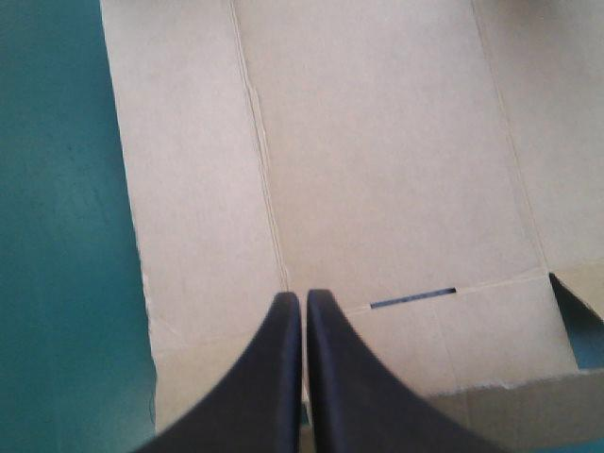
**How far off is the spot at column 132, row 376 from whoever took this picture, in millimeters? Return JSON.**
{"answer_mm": 345}

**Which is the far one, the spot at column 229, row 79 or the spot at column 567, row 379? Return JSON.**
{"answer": "spot at column 229, row 79"}

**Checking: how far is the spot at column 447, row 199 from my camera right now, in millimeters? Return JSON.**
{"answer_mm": 346}

